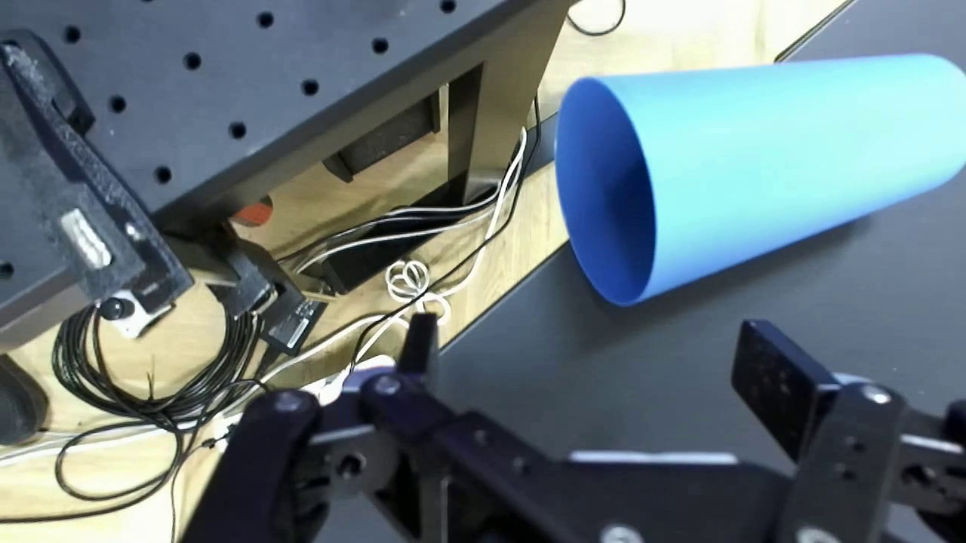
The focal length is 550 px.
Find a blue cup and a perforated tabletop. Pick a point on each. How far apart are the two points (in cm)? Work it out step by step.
Blue cup: at (770, 166), depth: about 18.3 cm
Perforated tabletop: at (226, 83), depth: about 20.0 cm
Offset in the image plane: about 19.0 cm
Depth offset = 20.0 - 18.3 = 1.7 cm
Straight-line distance = sqrt(offset in the image plane^2 + depth offset^2) = sqrt(19.0^2 + 1.7^2) = 19.1 cm
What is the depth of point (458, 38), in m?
0.21
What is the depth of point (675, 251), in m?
0.18
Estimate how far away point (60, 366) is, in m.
0.95
